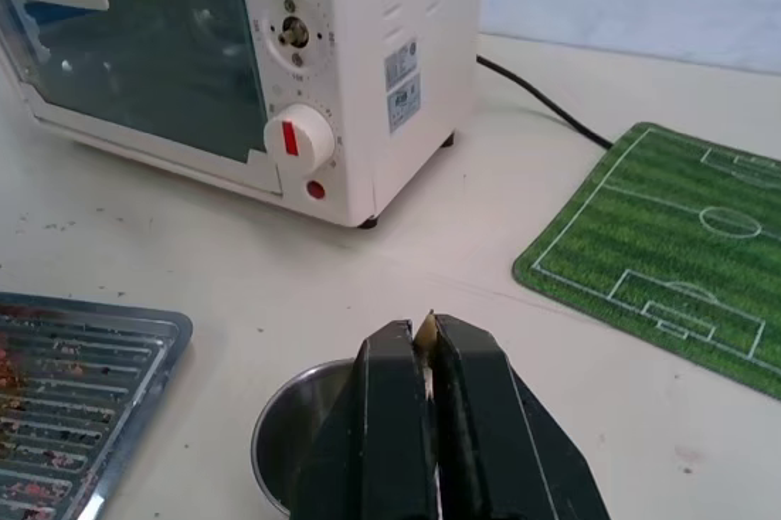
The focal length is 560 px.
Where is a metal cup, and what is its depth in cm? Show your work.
Pixel: (291, 420)
Endpoints: (262, 490), (317, 365)
Size in pixels = √((317 − 262)² + (490 − 365)²) = 137 px
Physical size ≈ 4.5 cm
Depth = focal length × physical size ÷ size in pixels = 560 × 4.5 ÷ 137 = 18.4 cm
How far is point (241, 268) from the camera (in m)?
0.36
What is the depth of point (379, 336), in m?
0.09
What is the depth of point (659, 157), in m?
0.43
